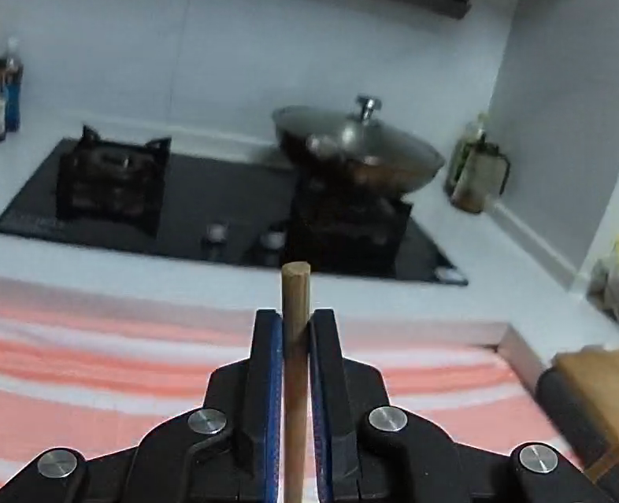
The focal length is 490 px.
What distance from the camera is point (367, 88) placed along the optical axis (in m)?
1.09

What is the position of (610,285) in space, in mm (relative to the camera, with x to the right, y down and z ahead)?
(570, 78, 795)

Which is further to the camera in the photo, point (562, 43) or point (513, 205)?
point (513, 205)

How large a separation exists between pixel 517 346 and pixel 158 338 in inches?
20.32

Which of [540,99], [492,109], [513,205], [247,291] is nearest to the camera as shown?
[247,291]

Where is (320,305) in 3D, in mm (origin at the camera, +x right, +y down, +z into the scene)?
(14, 71, 642)

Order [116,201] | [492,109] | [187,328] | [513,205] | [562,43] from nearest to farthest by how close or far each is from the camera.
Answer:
1. [187,328]
2. [116,201]
3. [562,43]
4. [513,205]
5. [492,109]

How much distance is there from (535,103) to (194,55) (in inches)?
30.56

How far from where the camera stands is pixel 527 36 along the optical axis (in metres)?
1.01

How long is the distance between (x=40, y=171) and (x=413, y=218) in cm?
74.2

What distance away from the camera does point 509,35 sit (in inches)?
42.29

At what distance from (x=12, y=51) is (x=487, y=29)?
1.10 meters

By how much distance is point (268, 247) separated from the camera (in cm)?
73.7

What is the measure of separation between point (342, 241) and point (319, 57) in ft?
1.52

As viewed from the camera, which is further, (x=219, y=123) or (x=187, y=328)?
(x=219, y=123)

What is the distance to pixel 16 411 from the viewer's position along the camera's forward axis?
1.352 feet

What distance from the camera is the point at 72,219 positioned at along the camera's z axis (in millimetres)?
660

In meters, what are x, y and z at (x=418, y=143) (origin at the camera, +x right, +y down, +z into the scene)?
(0.205, -0.198, 0.876)

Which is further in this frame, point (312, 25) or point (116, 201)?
point (312, 25)

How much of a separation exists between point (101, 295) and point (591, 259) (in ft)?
2.79

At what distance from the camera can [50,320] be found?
508 millimetres

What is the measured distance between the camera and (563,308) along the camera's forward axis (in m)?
0.80

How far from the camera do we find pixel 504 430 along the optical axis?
566 millimetres
